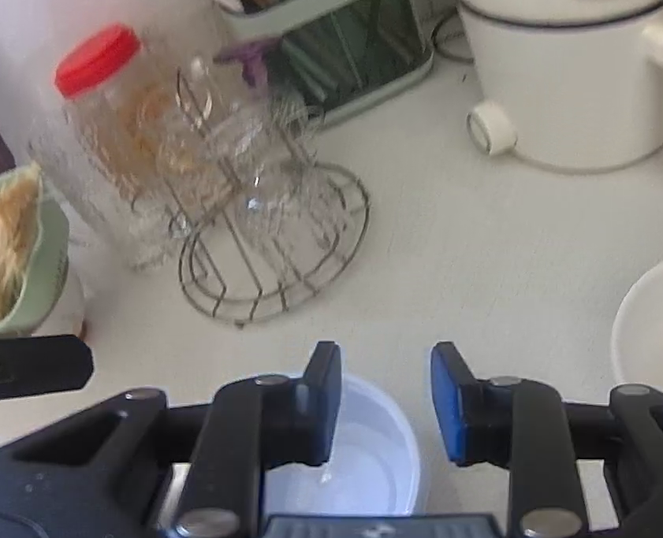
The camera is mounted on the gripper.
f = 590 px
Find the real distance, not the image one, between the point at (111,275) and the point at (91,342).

76mm

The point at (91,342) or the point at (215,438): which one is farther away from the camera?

The point at (91,342)

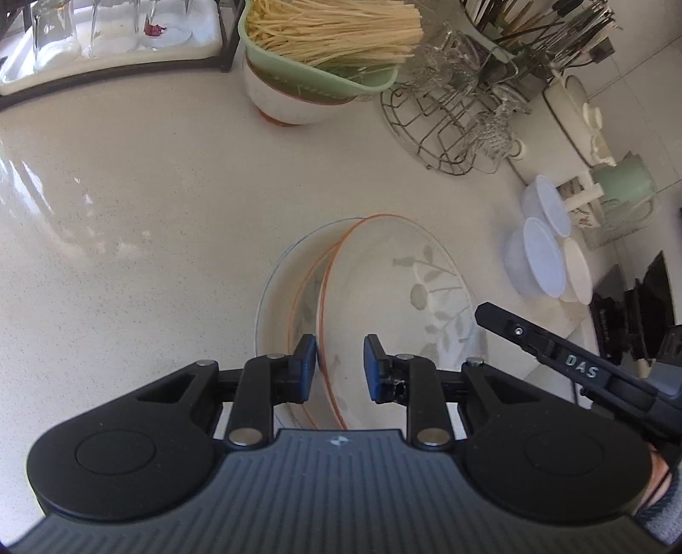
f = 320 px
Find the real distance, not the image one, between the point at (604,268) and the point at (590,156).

449mm

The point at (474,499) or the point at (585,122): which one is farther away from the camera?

The point at (585,122)

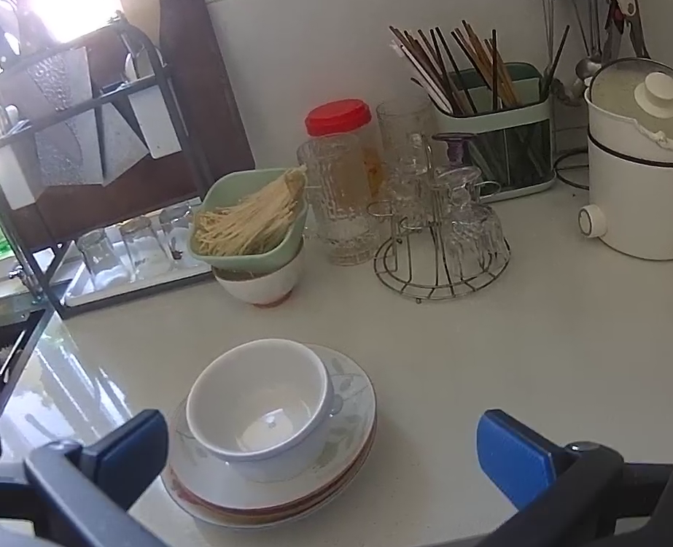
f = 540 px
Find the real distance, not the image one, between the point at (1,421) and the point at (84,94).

431mm

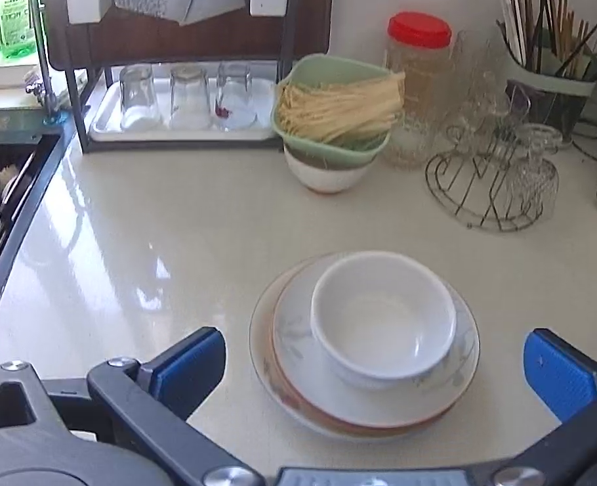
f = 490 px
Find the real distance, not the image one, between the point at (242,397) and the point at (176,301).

126mm

